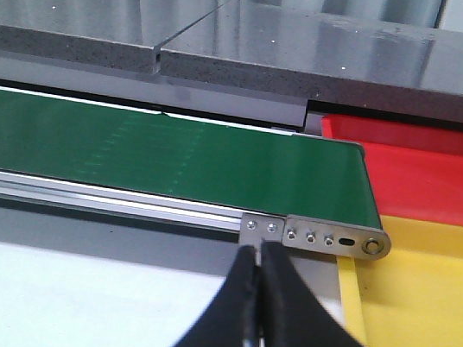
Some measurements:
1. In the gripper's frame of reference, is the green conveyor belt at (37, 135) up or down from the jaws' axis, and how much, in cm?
down by 4 cm
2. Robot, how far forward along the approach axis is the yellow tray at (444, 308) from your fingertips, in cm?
19 cm
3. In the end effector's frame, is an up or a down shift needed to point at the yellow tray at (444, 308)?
down
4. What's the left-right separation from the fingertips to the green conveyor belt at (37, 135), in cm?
left by 20 cm
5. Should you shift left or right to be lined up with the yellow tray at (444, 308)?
right
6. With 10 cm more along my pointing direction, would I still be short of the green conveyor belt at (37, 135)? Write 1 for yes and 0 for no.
1
